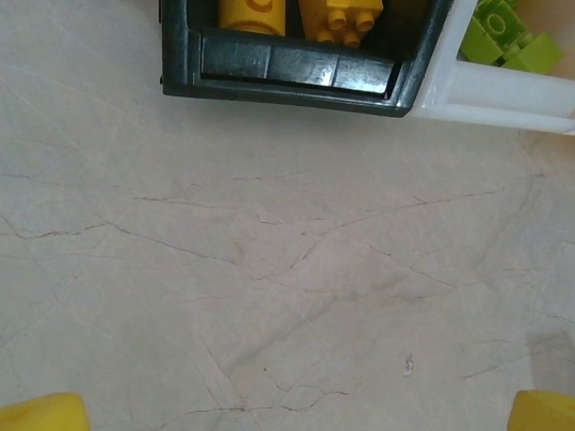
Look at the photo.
Query: Please say which is closer to the gripper's fingertips: the small lime green lego at <497, 40> or the black bin at <210, 61>.
Result: The black bin
Query: Does going left move the gripper toward the yellow-orange lego at <333, 18>?
Result: No
